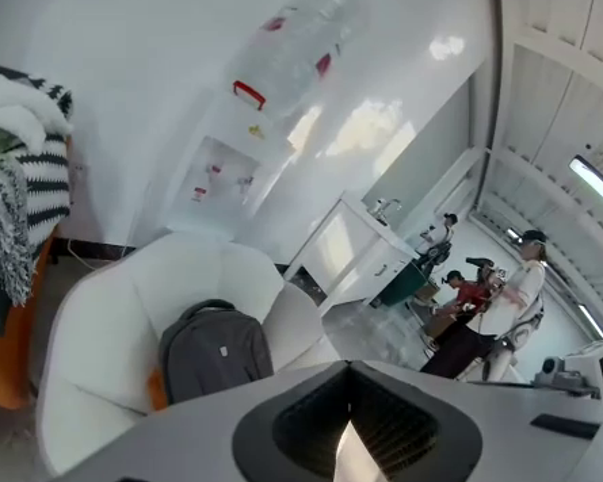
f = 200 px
Question: Does the spot at (354, 184) fall at a range of less than 2 metres from the camera? Answer in JSON.
Answer: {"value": true}

Question: From the spot at (216, 351), how far is the spot at (354, 184), in metres? Answer in JSON.
Answer: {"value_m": 1.31}

Question: Could you estimate how far the spot at (216, 351) is from the camera, in metres? Answer in JSON.
Answer: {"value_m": 0.42}

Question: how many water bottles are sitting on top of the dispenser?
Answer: there's one big clear bottle on it.

Question: What's the z-distance of the spot at (389, 145) from the camera, in metres? Answer in JSON.
Answer: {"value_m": 1.30}

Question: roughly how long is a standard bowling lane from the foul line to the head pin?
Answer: it's about 18 metres, or 60 feet.

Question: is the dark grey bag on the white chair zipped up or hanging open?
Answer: it looks shut.

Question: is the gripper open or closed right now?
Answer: its black fingers look closed, with the tips meeting or nearly meeting.

